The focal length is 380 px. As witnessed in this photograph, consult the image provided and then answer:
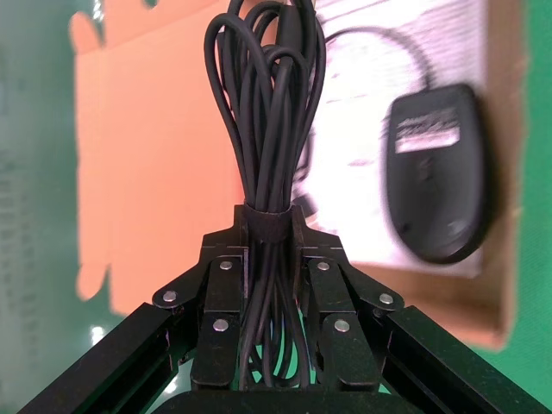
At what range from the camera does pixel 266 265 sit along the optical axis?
0.494 ft

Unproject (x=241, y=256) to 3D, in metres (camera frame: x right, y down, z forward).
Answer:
(-0.012, 0.017, 0.129)

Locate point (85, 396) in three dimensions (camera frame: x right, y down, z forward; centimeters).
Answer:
(-3.9, 3.9, 7.3)

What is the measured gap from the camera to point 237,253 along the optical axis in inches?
5.17

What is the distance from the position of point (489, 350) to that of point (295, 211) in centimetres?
18.4

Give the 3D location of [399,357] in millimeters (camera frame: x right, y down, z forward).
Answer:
(33, 40, 102)

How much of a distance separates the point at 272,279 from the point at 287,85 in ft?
0.25

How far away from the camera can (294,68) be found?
132mm

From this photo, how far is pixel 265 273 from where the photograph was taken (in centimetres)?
15.1

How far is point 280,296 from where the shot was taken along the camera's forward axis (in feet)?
0.51

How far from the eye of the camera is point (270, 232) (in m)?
0.15

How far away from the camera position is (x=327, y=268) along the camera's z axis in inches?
4.85

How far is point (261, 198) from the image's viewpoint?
143 mm

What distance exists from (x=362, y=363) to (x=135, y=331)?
0.06 metres

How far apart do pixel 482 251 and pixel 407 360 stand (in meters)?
0.18

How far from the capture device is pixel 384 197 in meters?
0.28

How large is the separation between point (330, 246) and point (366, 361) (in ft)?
0.19
